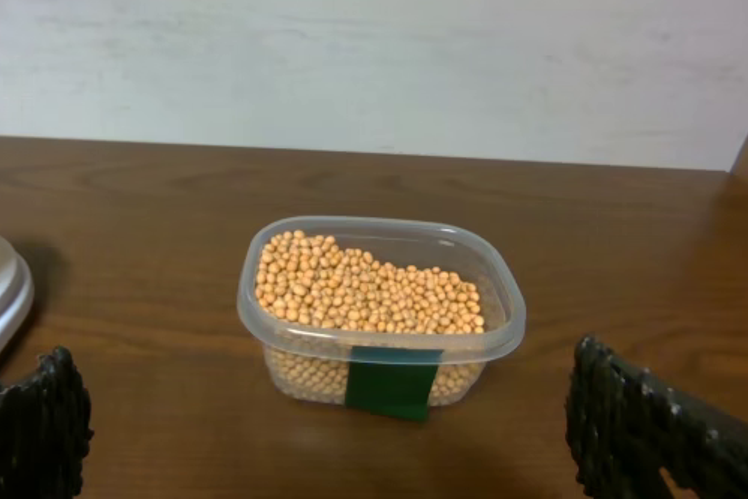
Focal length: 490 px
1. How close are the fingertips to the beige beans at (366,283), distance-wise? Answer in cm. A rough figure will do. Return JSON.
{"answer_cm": 22}
